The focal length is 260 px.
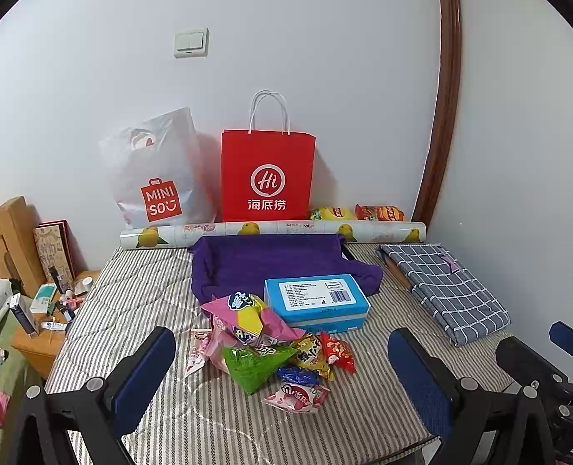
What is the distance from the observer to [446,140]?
71.4cm

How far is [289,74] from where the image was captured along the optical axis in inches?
23.63

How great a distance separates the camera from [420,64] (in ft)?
2.039

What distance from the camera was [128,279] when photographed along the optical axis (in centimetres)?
46.5

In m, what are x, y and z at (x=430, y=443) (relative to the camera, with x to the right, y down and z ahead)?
(0.206, 0.287, 0.221)

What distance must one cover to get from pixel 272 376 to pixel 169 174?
470mm

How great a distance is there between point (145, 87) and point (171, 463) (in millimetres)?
782

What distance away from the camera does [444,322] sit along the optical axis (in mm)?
395

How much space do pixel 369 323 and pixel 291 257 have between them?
0.242m

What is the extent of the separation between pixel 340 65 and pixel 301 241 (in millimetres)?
515

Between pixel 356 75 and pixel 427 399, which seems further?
pixel 356 75

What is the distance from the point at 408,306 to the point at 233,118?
0.621 m

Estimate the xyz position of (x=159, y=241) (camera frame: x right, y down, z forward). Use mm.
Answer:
(-304, 17, 562)

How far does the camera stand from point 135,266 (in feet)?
1.657

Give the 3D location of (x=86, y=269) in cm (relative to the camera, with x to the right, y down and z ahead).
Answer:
(-74.2, 11.6, 72.8)

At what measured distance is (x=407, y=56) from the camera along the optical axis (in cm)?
60.6

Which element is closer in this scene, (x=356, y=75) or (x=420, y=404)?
(x=420, y=404)

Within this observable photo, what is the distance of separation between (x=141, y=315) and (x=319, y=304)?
304 mm

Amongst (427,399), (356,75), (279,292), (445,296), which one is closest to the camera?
(427,399)

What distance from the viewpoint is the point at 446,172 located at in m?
0.753

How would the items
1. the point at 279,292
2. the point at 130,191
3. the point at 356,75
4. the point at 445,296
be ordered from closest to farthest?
the point at 279,292, the point at 445,296, the point at 130,191, the point at 356,75

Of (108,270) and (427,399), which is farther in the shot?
(108,270)

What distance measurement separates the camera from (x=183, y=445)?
0.648 ft
